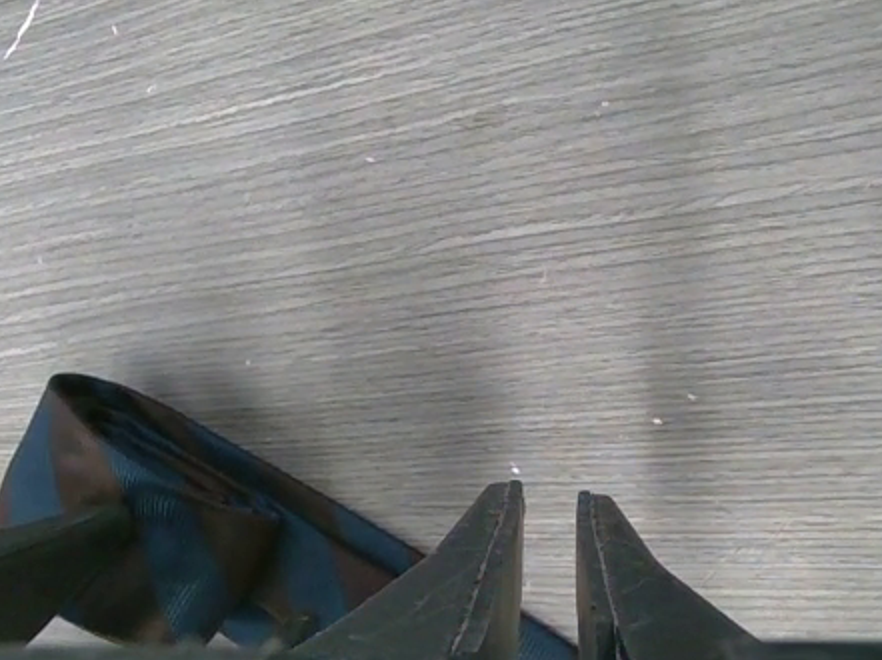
Pushing the fabric at (253,561) from its left side in the image, would it travel toward the middle or the edge of the photo?
the middle
Is a left pan the correct fix for the fabric at (253,561) being off-centre?
yes
